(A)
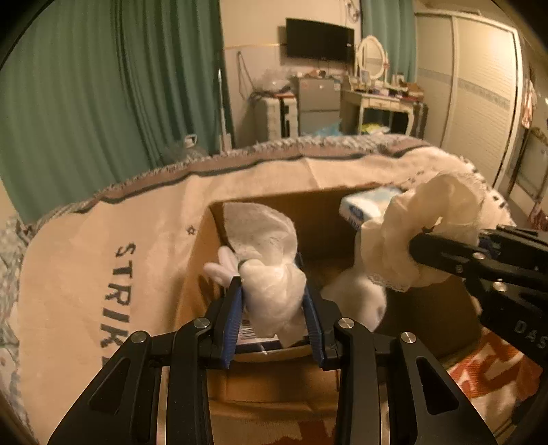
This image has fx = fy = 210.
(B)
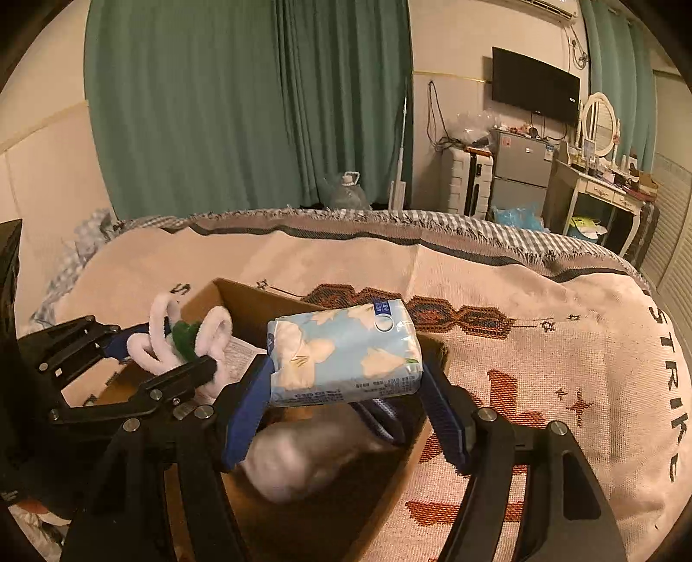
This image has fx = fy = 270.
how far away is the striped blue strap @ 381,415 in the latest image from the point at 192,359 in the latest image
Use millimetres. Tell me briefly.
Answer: Roughly 117 millimetres.
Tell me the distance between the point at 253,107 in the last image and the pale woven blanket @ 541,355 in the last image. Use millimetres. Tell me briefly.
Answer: Approximately 1740 millimetres.
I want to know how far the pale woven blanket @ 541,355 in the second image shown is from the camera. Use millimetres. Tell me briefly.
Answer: Approximately 214 millimetres.
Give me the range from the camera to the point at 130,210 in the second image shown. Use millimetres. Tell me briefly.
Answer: Its depth is about 726 millimetres.
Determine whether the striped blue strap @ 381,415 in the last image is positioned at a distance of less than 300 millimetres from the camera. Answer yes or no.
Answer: yes
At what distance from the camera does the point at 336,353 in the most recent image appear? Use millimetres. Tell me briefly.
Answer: That's 115 millimetres.
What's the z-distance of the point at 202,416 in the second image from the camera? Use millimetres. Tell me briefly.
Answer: The point at 202,416 in the second image sits about 68 millimetres away.
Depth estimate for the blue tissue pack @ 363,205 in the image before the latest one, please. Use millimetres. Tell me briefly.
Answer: Close to 163 millimetres.
